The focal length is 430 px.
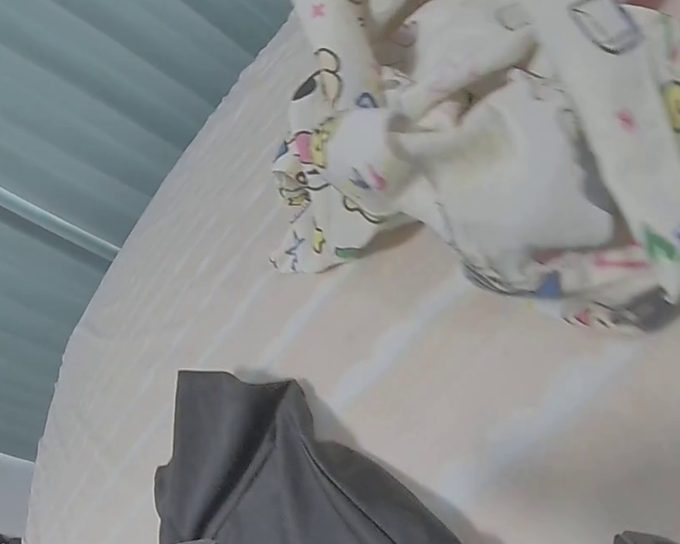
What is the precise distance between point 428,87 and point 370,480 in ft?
0.54

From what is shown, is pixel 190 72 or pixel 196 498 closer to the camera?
pixel 196 498

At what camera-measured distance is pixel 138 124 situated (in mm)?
1360

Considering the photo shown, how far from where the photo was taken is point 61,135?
51.58 inches

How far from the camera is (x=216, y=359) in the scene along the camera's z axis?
1.180 feet

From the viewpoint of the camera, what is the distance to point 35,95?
1.22 m

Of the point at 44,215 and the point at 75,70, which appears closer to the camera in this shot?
the point at 75,70

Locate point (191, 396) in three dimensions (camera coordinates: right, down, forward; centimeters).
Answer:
(-10.0, 8.1, 27.6)

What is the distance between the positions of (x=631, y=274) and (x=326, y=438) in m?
0.16

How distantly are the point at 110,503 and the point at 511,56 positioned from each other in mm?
559

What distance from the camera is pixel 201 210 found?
644 mm

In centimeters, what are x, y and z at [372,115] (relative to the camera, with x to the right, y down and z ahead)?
(1.0, -5.2, 14.2)

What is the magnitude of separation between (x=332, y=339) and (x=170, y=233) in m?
0.59

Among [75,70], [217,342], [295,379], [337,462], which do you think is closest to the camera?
[337,462]

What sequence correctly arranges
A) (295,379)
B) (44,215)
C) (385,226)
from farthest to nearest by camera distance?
1. (44,215)
2. (295,379)
3. (385,226)

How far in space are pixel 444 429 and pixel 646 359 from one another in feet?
0.27

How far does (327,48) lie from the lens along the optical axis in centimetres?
18.7

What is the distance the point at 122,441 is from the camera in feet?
1.56

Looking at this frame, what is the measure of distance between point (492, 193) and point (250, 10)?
1407 mm

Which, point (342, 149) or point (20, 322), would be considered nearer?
point (342, 149)

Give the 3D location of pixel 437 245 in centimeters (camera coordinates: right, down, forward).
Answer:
(5.0, -1.4, 22.0)

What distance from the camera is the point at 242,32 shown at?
1.28 meters

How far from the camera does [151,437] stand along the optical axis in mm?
405
